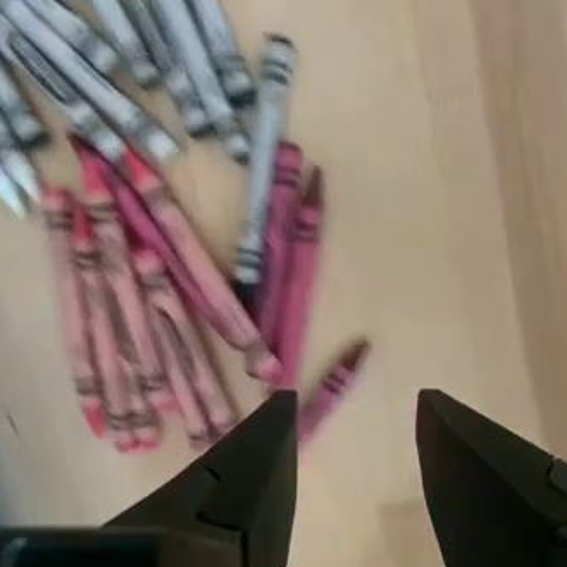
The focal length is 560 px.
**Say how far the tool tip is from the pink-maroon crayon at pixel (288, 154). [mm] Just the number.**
105

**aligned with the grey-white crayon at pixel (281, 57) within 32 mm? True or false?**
false

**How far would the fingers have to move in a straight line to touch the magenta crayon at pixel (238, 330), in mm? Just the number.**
91

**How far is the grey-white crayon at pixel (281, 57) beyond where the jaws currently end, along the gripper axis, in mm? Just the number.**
98

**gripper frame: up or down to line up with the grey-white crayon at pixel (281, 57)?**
up

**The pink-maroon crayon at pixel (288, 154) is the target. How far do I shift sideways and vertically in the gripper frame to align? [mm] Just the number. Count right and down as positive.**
-18, -40

